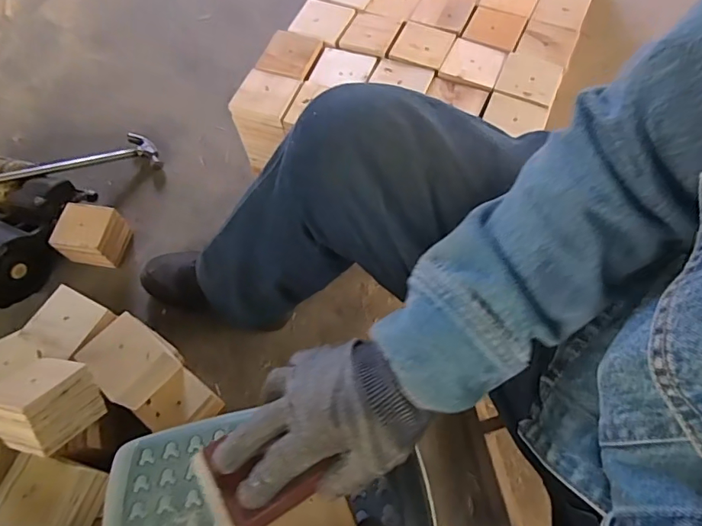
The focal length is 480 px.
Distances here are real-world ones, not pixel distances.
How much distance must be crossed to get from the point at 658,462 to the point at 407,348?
157 millimetres

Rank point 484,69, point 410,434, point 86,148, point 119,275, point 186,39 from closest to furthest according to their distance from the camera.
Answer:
1. point 410,434
2. point 484,69
3. point 119,275
4. point 86,148
5. point 186,39

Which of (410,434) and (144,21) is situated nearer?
(410,434)

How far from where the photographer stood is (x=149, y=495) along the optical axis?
1.567 feet

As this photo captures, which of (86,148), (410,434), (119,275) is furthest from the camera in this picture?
(86,148)

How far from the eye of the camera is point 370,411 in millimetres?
332

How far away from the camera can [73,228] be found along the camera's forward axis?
874mm

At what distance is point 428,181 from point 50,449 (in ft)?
1.913

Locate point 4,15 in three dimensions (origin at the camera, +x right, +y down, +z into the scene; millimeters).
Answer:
(-926, -663, 1312)

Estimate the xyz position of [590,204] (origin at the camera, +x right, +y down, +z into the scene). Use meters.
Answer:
(0.147, -0.036, 0.295)

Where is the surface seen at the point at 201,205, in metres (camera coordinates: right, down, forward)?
(-0.301, -0.116, 0.983)

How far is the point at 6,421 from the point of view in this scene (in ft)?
2.034

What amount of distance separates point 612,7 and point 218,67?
0.996 m

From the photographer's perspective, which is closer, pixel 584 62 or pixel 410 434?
pixel 410 434

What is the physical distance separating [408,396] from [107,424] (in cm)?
62.1

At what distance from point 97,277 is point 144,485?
22.59 inches

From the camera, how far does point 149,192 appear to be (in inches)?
39.81

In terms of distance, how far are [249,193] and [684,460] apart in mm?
518

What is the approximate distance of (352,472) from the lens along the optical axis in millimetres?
351

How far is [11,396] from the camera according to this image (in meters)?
0.622

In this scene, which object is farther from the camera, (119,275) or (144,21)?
(144,21)

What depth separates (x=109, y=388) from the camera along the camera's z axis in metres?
0.674

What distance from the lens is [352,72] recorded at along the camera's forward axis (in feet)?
2.662
